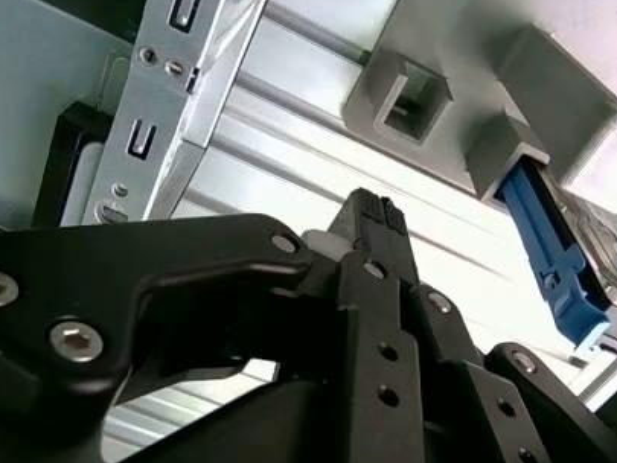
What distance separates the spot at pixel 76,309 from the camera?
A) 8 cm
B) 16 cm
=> A)
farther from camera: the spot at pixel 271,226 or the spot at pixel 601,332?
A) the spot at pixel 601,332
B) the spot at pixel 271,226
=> A)
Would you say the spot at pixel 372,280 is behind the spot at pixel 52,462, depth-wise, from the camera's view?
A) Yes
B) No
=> A)
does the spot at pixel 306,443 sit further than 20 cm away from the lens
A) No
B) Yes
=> A)
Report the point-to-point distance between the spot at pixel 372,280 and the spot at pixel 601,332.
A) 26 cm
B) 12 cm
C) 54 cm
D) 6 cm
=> B)
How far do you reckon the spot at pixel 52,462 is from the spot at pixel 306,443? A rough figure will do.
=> 3 cm
